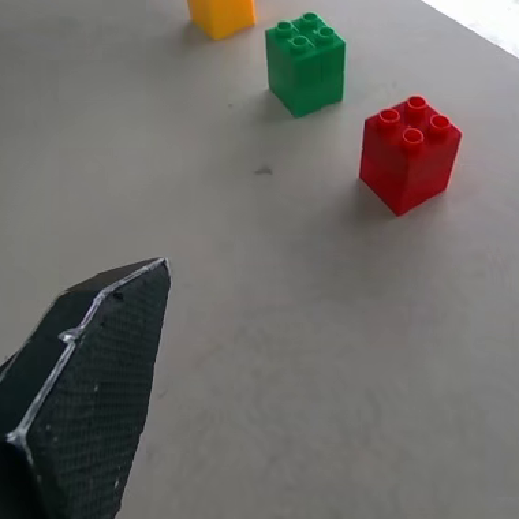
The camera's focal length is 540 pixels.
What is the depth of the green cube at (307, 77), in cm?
26.7
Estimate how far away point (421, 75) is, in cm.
30.2
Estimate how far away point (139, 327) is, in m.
0.085
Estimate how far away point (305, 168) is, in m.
0.260
